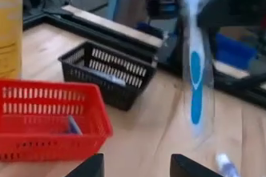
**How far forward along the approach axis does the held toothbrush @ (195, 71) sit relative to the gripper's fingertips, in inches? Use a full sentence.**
Ignoring sideways offset, the held toothbrush @ (195, 71) is ahead of the fingertips along the tool axis by 5.0 inches.

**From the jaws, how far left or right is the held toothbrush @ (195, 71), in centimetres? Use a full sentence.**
With respect to the gripper tips, the lateral displacement of the held toothbrush @ (195, 71) is 5.8 centimetres to the right.

